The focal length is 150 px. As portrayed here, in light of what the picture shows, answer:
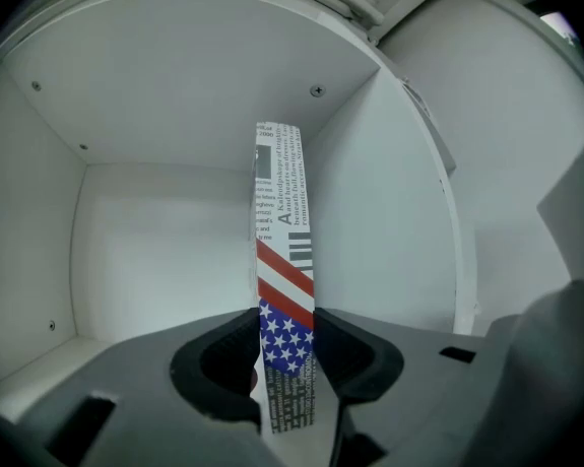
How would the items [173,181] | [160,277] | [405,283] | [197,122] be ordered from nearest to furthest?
[405,283]
[197,122]
[160,277]
[173,181]

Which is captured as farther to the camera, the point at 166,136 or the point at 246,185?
the point at 246,185

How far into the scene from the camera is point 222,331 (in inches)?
2.32

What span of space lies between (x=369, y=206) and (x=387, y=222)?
0.019 meters

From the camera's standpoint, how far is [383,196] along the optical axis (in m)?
0.099

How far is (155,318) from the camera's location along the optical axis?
156 mm

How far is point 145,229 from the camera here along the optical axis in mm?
168

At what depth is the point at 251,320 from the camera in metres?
0.075

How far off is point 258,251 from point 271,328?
46 millimetres

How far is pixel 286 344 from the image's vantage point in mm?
81

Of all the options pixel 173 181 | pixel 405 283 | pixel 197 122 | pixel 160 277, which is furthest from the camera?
pixel 173 181

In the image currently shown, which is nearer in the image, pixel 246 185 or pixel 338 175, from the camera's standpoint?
pixel 338 175

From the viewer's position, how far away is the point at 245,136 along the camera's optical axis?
167 millimetres

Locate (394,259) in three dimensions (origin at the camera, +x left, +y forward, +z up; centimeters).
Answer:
(-6.8, 9.0, -1.7)

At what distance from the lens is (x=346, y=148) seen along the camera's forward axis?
127mm

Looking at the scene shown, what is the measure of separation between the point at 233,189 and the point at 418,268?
25.8cm

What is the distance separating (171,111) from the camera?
0.351 feet

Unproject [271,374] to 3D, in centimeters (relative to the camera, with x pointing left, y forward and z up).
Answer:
(1.2, 7.5, -8.9)

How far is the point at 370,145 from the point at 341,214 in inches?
2.46

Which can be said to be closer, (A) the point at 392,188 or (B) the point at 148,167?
(A) the point at 392,188

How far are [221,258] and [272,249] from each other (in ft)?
0.546

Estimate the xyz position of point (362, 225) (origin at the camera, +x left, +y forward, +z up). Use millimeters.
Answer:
(-55, 114, 6)

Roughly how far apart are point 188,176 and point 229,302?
0.692 ft
